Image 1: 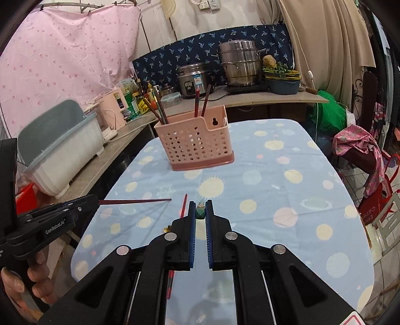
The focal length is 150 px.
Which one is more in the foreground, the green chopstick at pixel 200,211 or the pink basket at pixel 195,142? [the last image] The green chopstick.
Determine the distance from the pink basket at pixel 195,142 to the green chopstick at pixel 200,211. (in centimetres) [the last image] 29.2 centimetres.
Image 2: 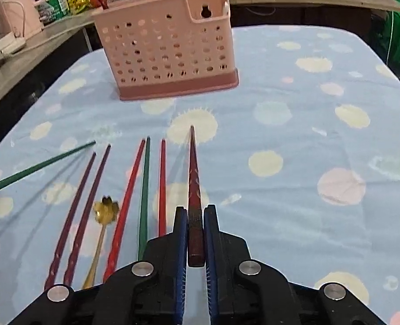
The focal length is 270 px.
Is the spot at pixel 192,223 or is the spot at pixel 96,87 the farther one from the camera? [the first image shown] The spot at pixel 96,87.
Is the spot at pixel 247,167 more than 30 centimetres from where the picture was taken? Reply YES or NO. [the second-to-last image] YES.
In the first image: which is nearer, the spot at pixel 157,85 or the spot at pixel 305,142 The spot at pixel 305,142.
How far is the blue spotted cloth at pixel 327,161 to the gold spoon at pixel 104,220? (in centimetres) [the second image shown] 22.8 centimetres.
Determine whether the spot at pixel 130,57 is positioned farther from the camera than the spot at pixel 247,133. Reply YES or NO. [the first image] YES.
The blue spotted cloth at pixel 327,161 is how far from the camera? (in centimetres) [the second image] 25.5 centimetres.
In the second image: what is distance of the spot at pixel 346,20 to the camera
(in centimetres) 76.4 centimetres.
